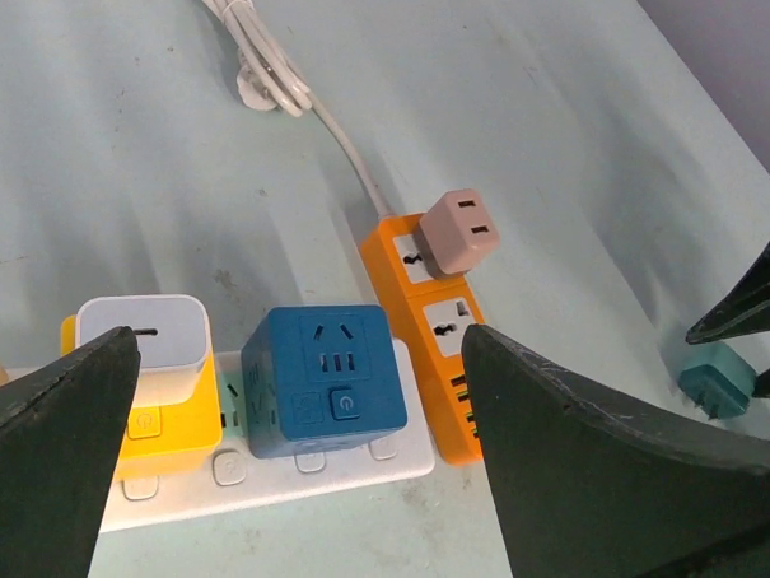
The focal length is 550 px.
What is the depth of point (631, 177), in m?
0.51
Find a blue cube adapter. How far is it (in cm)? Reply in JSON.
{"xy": [326, 381], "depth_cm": 23.8}
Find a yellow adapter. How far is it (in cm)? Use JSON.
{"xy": [173, 419], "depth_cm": 21.1}
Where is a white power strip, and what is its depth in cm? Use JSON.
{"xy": [275, 464], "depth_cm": 27.5}
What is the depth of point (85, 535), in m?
0.11
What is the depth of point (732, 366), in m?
0.41
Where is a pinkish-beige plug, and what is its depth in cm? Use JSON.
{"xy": [460, 228], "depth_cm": 31.7}
